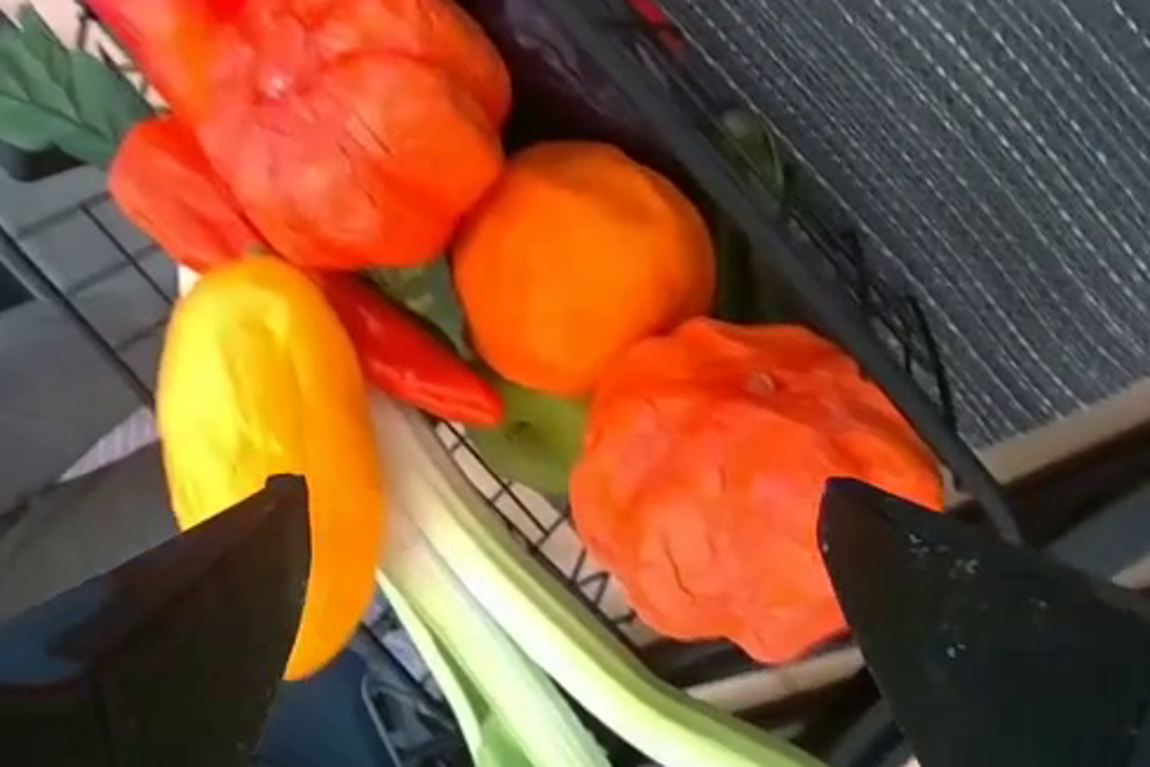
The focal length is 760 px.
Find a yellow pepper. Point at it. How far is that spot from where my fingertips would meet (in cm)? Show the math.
Where the fingertips would meet: pixel (578, 505), depth ≈ 10.9 cm
Yellow pepper: pixel (264, 416), depth ≈ 18.5 cm
Ahead = object depth − fingertip depth = 18.5 − 10.9 = 7.6 cm
Right of the fingertips ≈ -6.9 cm
Down from the fingertips ≈ -0.9 cm
Total distance = √(ahead² + right² + down²) = √(7.6² + (-6.9)² + (-0.9)²) = 10.3 cm
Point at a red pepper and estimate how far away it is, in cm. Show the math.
Location: (414, 369)
Edge pixels: (378, 385), (424, 328)
Size in the image = √((424 − 378)² + (385 − 328)²) = 73 px
Actual size ≈ 2.2 cm
Distance = focal length × actual size ÷ size in the image = 760 × 2.2 ÷ 73 = 22.9 cm
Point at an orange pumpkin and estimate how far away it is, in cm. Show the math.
Location: (362, 85)
Edge pixels: (235, 18), (466, 210)
Size in the image = √((466 − 235)² + (210 − 18)²) = 300 px
Actual size ≈ 7.5 cm
Distance = focal length × actual size ÷ size in the image = 760 × 7.5 ÷ 300 = 19.0 cm
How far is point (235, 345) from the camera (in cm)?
18.5
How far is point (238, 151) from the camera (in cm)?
18.8
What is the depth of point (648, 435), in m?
0.177
